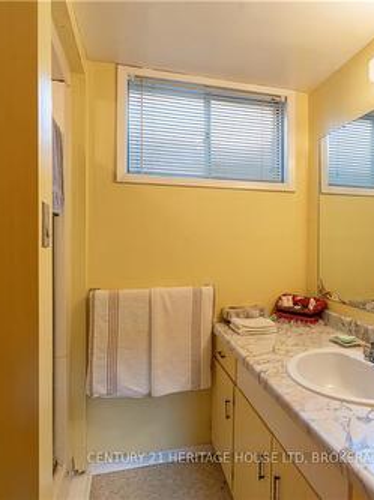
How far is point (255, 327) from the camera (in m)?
1.70
